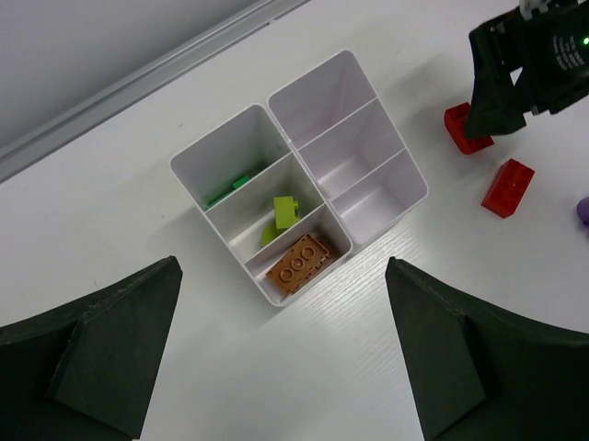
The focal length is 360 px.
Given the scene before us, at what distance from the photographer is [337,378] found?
0.368 m

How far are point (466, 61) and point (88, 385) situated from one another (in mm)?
543

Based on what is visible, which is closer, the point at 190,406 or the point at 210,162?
the point at 210,162

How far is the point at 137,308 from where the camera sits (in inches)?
4.36

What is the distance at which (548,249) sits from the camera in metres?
0.408

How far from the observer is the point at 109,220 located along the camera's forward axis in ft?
1.359

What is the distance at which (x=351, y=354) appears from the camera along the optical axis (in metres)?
0.375

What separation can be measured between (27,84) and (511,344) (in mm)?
527

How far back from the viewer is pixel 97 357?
3.50 inches

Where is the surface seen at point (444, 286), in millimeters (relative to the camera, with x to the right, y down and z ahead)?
(44, 20, 107)

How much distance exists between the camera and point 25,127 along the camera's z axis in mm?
446

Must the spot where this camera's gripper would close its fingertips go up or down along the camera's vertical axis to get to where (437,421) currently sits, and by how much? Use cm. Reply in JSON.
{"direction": "down", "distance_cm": 3.6}

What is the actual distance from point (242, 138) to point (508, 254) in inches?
12.61

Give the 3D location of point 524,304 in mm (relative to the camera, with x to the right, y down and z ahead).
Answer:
(247, 91, 390)

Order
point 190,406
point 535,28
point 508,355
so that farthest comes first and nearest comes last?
point 190,406
point 535,28
point 508,355

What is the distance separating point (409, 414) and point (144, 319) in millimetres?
334

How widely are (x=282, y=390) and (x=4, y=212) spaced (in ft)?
1.237

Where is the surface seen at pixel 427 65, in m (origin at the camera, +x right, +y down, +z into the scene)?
(0.172, -0.207, 0.476)

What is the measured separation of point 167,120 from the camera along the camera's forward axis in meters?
0.450

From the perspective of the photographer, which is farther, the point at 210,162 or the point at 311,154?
the point at 311,154

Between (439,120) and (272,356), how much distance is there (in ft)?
1.137

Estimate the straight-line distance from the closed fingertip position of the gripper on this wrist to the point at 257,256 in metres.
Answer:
0.167

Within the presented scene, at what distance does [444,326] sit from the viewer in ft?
0.301

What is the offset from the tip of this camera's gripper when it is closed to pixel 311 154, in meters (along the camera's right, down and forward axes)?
(0.020, -0.083, 0.200)

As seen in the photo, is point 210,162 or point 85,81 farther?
point 85,81

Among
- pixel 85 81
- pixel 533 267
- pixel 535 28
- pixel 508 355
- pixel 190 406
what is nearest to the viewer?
pixel 508 355

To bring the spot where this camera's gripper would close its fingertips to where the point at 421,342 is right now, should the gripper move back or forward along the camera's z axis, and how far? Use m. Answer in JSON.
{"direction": "back", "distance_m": 0.040}
